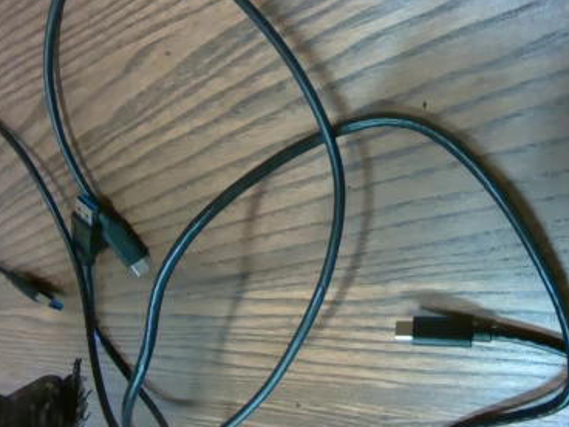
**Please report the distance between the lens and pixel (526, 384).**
18.8 cm.

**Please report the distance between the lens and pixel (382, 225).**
19.1 cm.

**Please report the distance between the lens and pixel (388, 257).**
19.6 cm.

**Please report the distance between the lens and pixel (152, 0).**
20.2 cm.

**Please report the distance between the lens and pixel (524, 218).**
16.1 cm.

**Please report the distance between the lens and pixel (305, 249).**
21.6 cm.

